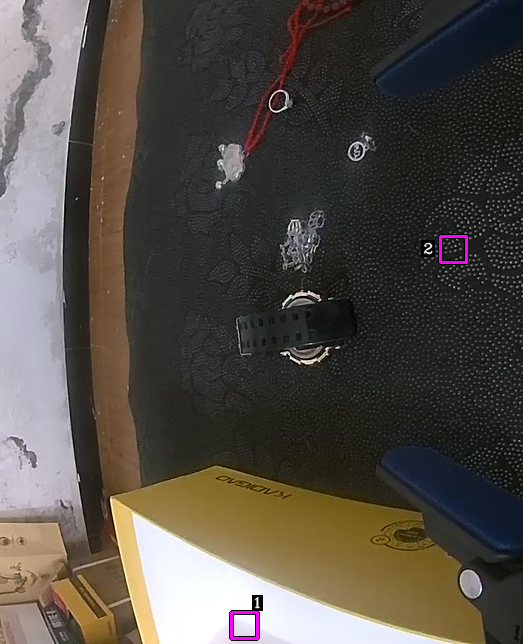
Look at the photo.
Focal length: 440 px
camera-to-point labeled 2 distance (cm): 22.3
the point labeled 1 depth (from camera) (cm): 36.3
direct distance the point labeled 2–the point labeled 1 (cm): 39.7
